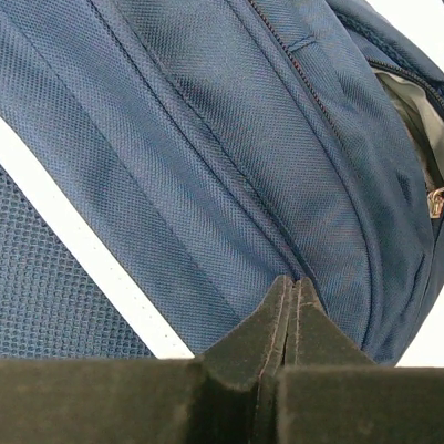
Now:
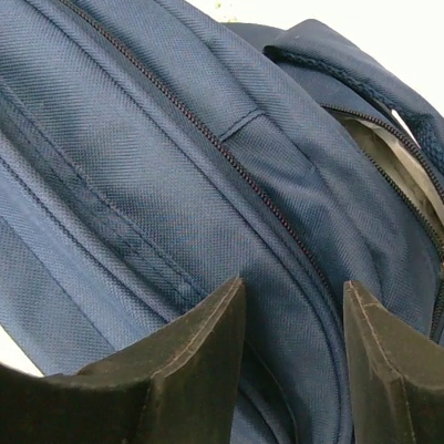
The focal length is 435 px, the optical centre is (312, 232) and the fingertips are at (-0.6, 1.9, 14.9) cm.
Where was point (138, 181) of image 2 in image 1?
[217, 74]
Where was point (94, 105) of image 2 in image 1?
out of view
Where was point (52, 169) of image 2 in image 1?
[143, 44]
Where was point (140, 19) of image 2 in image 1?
out of view
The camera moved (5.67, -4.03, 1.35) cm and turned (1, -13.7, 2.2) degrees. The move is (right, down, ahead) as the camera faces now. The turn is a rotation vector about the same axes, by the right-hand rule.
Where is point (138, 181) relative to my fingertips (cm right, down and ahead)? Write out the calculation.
Match in image 1: (217, 74)
Lens distortion: small
Without the rotation = (217, 74) rotated by (-1, 13.7, -2.2) degrees = (317, 88)
Shift in x = 317 - 138 = 179 px
Pixels from centre = 317 - 312 = 5 px
Depth = (focal length · move right - pixels from centre · move ahead) / shift = (435 · 5.67 - 5 · 1.35) / 179 = (2466.45 - 6.75) / 179 = 2459.7 / 179 = 13.7 cm
Right of the camera = (x - centre x) · depth / focal length = (138 - 312) · 13.7 / 435 = -5.5 cm
Down from the camera = (y - centre y) · depth / focal length = (181 - 232) · 13.7 / 435 = -1.6 cm
Offset = (right, down, depth) - fingertips = (-5.5, -1.6, 13.7) - (-0.6, 1.9, 14.9) = (-4.9, -3.5, -1.2) cm
Between the fingers? no
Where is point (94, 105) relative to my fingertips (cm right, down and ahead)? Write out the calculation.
Match in image 1: out of view, so can't triangulate
Depth ≈ 14.1 cm
Right of the camera = (x - centre x) · depth / focal length = (94 - 312) · 14.1 / 435 = -7.1 cm
Down from the camera = (y - centre y) · depth / focal length = (105 - 232) · 14.1 / 435 = -4.1 cm
Offset = (right, down, depth) - fingertips = (-7.1, -4.1, 14.1) - (-0.6, 1.9, 14.9) = (-6.5, -6.0, -0.8) cm
Between the fingers? no
